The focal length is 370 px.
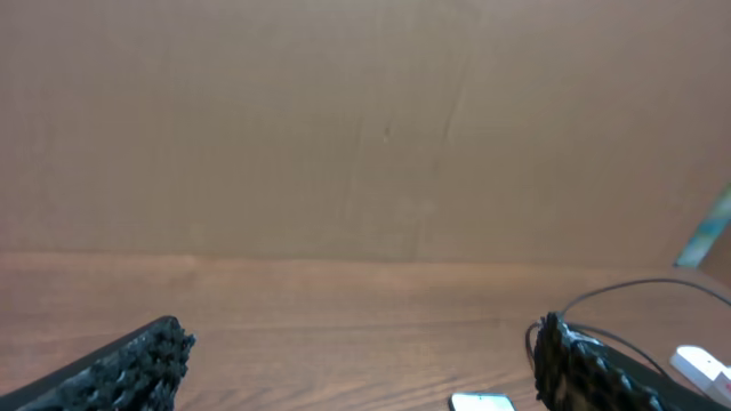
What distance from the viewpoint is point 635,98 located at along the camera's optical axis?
2.153 feet

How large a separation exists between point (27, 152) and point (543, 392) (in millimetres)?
641

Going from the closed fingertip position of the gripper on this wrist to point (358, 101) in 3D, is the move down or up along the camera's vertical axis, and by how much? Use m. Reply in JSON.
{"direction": "up", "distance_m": 0.191}

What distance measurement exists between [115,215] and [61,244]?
94 millimetres

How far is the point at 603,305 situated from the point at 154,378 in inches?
30.49

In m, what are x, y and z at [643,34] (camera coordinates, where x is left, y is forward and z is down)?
(-0.458, 0.607, -0.283)

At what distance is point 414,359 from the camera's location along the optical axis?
47.9cm

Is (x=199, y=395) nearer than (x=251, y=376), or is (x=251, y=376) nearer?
(x=199, y=395)

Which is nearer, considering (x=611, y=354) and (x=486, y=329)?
(x=611, y=354)

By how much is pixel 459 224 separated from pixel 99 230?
58.9cm

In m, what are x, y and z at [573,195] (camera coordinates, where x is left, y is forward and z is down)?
(-0.406, 0.723, -0.020)

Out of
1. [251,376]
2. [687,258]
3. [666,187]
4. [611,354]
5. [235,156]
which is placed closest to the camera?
[611,354]

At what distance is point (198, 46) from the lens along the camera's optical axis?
479mm

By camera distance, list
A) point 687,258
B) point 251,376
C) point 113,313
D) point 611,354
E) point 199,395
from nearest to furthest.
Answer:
point 611,354, point 199,395, point 251,376, point 113,313, point 687,258

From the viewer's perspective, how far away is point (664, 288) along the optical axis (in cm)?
77.3

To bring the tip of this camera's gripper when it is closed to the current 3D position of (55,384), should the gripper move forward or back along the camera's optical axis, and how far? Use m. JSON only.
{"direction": "back", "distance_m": 0.034}

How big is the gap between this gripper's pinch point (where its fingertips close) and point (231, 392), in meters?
0.368

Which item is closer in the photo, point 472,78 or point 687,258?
point 472,78

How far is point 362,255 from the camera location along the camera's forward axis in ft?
2.204

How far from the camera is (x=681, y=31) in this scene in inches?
24.32

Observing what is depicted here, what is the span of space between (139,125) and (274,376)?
376mm

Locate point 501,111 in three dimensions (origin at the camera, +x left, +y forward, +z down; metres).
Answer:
(-0.224, 0.613, -0.157)

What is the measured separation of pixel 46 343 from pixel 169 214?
217mm

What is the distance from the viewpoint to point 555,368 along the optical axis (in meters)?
0.089

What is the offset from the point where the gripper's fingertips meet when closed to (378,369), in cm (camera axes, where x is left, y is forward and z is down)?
(-1.6, 35.9, 16.7)

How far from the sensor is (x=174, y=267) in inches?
22.04

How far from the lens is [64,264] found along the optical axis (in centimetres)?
52.3
